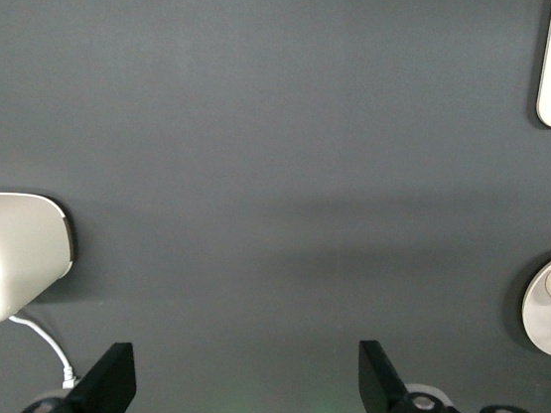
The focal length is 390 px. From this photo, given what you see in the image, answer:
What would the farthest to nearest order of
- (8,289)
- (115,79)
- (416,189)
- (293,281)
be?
(293,281) → (416,189) → (115,79) → (8,289)

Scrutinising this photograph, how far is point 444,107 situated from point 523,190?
0.581 ft

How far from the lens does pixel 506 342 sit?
2.086 feet

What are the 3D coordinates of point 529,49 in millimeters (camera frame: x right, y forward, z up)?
(337, 516, 208)

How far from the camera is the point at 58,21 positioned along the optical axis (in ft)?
1.65

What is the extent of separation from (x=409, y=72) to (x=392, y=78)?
0.02 metres

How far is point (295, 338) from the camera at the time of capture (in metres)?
0.63

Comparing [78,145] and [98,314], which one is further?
[98,314]

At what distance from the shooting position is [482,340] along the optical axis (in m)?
0.63

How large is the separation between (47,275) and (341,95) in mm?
471

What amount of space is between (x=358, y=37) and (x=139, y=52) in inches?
11.40

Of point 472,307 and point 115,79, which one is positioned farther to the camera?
point 472,307

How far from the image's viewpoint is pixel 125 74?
1.704 feet

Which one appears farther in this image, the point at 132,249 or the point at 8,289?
the point at 132,249

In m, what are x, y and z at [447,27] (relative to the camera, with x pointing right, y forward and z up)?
(0.224, 0.509, 0.233)

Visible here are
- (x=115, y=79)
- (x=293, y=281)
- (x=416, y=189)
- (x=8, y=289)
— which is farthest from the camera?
(x=293, y=281)

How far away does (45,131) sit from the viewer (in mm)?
538

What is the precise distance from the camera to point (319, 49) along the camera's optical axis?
0.51m

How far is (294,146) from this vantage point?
21.52 inches

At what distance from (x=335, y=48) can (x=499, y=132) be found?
261 millimetres

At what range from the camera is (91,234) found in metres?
0.58

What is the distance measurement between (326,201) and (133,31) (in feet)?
1.14

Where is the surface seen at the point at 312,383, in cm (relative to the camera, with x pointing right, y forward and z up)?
(6.3, 65.1, -30.6)
